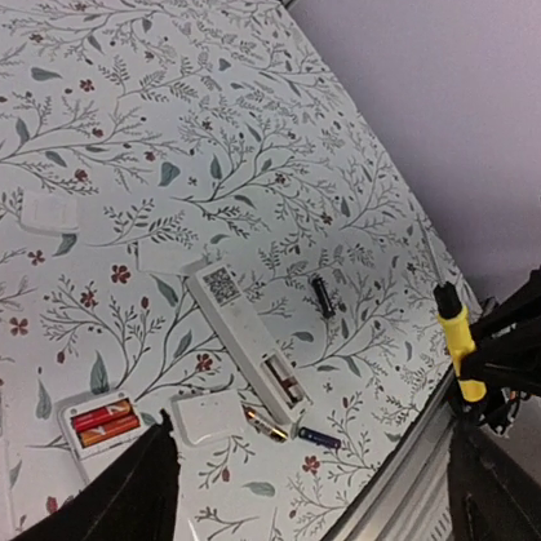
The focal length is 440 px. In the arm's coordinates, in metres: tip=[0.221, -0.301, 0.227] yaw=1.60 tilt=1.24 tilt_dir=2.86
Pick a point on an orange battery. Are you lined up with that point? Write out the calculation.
Orange battery: at (93, 437)
Where the gripper would land if lowered vertically: (86, 473)
Gap right in the picture ≈ 0.000 m
Gap up in the picture ≈ 0.025 m
Picture right, in the arm's axes = (cos(yaw), sin(yaw)) = (cos(1.60), sin(1.60)) = (-0.029, 1.000)
Picture up, in the arm's axes = (-sin(yaw), cos(yaw)) = (-1.000, -0.029)
Move = gap right × picture right + gap up × picture up = 0.000 × (-0.029, 1.000) + 0.025 × (-1.000, -0.029) = (-0.025, -0.001) m
Goal = tip + move = (0.221, -0.301) + (-0.025, -0.001) = (0.196, -0.302) m
Length of the move = √((-0.025)² + (-0.001)²) = 0.025 m
Lined up (within 0.02 m)? 0.025 ≥ 0.02, so no
